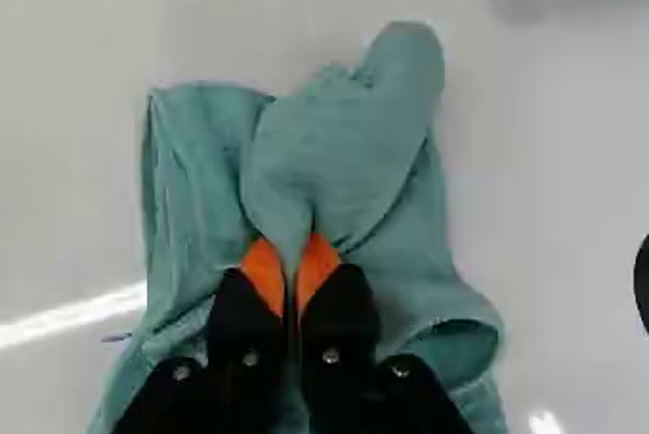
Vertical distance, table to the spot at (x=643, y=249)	0 millimetres
